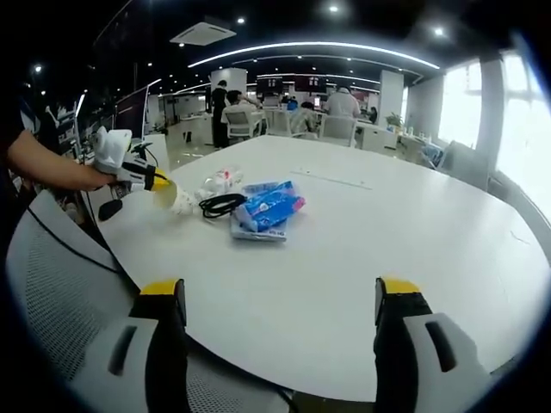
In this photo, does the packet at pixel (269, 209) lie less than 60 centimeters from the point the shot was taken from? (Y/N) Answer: Y
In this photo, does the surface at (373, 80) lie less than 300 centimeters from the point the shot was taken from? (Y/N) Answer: N
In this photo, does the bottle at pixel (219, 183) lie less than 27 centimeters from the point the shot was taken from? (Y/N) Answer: N
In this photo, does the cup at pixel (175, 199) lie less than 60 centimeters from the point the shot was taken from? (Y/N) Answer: Y
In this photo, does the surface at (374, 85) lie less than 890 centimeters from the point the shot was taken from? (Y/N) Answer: Y
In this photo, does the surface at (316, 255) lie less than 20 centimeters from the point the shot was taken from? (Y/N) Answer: N
